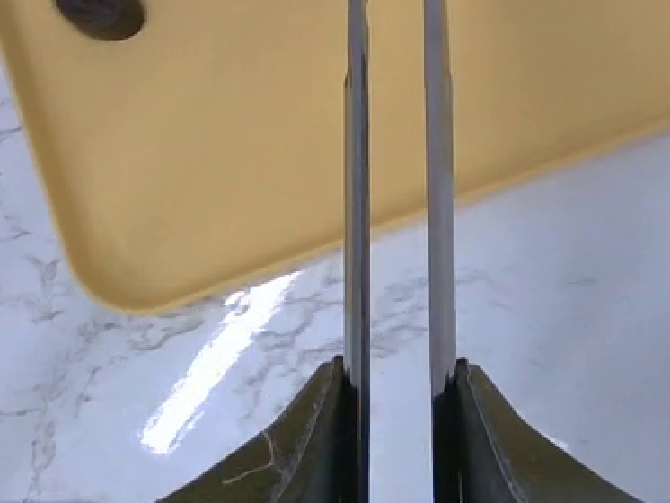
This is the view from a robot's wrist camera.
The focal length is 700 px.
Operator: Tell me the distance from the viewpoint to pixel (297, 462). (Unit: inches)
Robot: Approximately 3.6 inches.
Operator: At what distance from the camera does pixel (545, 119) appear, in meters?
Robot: It's 0.270 meters away.
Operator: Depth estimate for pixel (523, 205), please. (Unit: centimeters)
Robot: 27.3 centimeters or so.
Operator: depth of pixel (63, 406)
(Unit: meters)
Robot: Estimated at 0.316 meters.
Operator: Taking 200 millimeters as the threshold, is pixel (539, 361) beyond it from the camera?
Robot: yes
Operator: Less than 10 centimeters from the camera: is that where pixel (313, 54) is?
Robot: no
